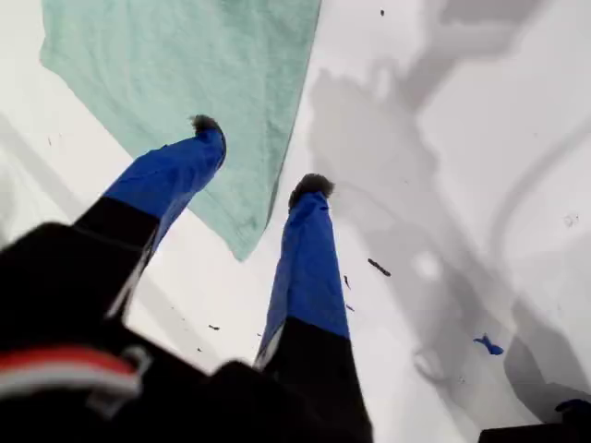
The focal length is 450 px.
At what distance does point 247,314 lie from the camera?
311 mm

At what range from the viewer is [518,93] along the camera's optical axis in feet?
0.645

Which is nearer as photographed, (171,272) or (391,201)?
(391,201)

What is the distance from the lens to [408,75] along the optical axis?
0.216 m

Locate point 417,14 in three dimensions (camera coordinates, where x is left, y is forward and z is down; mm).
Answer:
(-57, 207, -94)

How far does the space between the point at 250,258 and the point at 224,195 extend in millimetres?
45

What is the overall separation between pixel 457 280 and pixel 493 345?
38 mm

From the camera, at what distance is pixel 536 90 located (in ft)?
0.635

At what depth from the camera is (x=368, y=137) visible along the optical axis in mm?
234

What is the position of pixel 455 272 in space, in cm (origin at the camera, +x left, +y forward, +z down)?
(-8.3, 23.1, 2.6)

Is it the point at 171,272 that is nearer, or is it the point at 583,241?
the point at 583,241

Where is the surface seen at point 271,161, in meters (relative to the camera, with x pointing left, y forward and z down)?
(0.013, 0.269, -0.036)

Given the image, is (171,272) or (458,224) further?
(171,272)

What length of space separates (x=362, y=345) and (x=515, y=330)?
8.5cm

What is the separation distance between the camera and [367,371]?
0.274 metres

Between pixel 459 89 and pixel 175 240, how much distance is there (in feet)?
0.697

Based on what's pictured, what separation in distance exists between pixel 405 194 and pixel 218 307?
0.163 metres

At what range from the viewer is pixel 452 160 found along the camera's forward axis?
0.217 m

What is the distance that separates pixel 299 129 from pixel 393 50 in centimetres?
6.5

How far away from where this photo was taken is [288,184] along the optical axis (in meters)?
0.266

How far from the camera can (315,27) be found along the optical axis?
0.227m
